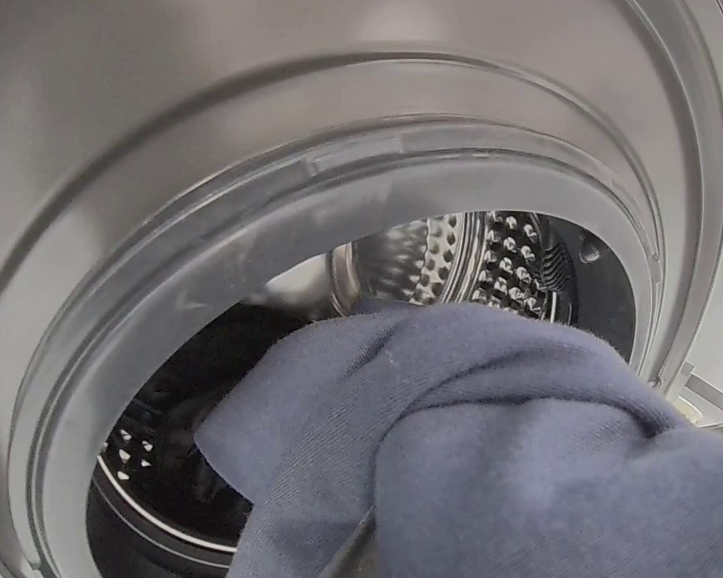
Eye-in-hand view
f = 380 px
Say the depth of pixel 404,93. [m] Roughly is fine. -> I'd estimate 0.08 m.
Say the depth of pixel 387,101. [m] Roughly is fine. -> I'd estimate 0.08 m.
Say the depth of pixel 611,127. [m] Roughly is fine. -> I'd estimate 0.11 m.
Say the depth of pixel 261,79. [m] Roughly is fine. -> I'd estimate 0.07 m.
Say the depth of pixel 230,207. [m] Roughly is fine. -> I'd estimate 0.07 m.
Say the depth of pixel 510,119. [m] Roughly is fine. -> I'd estimate 0.09 m.
